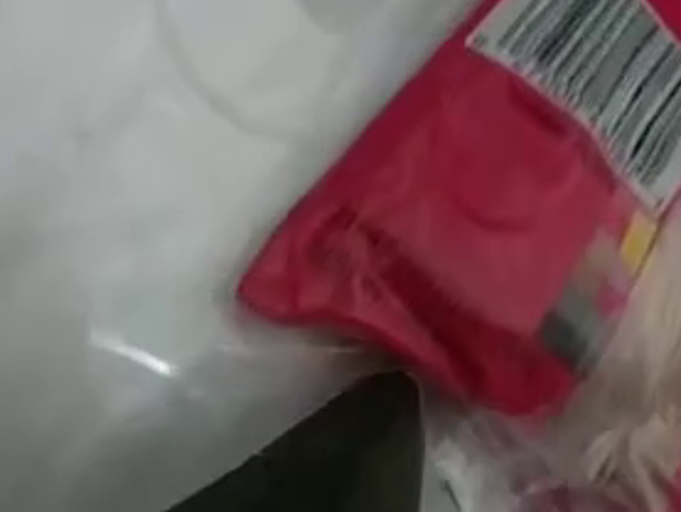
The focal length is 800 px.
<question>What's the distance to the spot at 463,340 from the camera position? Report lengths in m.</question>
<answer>0.101 meters</answer>
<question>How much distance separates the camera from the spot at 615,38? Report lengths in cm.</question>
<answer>11.4 centimeters</answer>
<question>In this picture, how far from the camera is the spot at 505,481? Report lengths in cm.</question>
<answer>10.8 centimeters</answer>
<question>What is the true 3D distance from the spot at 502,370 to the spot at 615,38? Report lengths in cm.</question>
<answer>5.3 centimeters</answer>
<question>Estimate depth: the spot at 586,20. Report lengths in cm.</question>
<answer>11.3 centimeters</answer>
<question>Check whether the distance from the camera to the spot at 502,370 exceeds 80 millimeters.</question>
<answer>Yes</answer>
